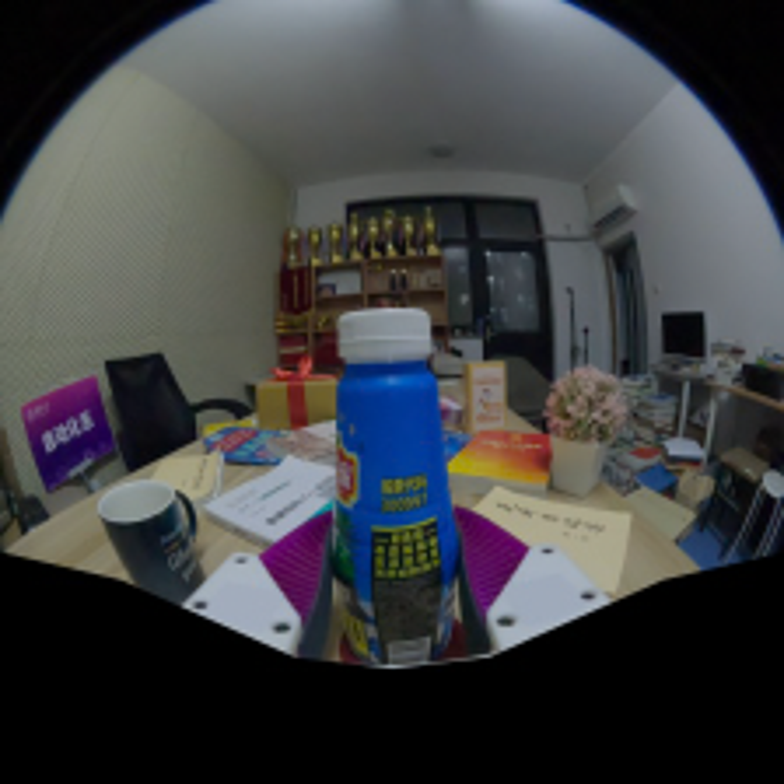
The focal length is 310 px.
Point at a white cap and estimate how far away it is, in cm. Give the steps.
Position in the image: (386, 337)
Opposite edges: (385, 309), (385, 362)
Size in pixels = 362 - 309 = 53 px
Actual size ≈ 1.7 cm
Distance from the camera = focal length * actual size / size in pixels = 310 * 1.7 / 53 = 9.9 cm
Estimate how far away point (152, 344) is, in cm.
150.4
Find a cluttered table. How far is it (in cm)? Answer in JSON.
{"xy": [603, 533], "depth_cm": 22.6}
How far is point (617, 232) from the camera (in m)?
2.318
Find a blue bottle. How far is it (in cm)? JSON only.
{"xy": [393, 491], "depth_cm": 9.4}
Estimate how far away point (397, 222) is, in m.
2.904
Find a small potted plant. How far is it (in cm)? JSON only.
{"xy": [582, 421], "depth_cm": 31.1}
